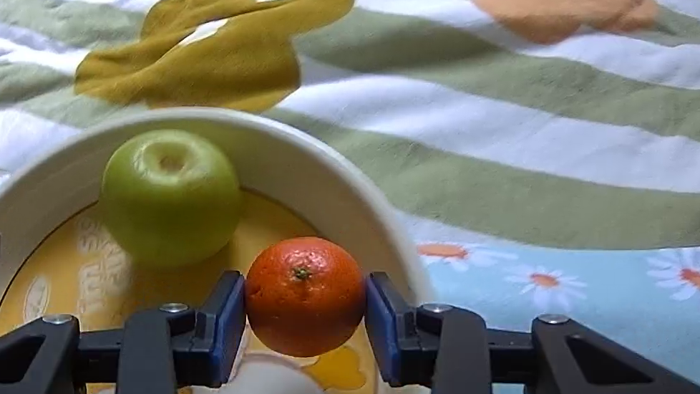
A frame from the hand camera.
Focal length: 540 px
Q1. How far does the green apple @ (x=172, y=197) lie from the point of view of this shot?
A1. About 17.8 cm.

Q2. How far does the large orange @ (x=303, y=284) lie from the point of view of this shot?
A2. About 12.6 cm.

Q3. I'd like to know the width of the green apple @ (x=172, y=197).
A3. Looks like 5.2 cm.

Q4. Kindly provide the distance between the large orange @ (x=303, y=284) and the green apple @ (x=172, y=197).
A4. Approximately 7.1 cm.

